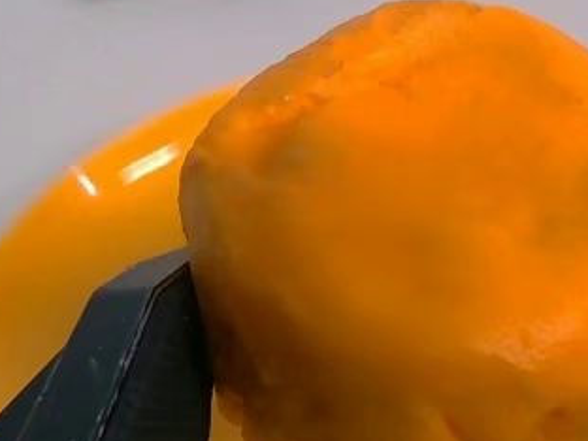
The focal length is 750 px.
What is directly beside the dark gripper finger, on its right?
A lumpy orange object
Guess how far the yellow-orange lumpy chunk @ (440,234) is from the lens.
7.6 centimetres
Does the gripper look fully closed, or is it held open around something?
It looks held partly open, with a dark finger up against a lumpy object.
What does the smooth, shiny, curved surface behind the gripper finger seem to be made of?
It seems to be made of glossy plastic or a glazed material.
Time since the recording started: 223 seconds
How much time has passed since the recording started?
223 seconds have passed since the recording started.
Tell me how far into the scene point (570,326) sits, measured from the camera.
6.9 centimetres
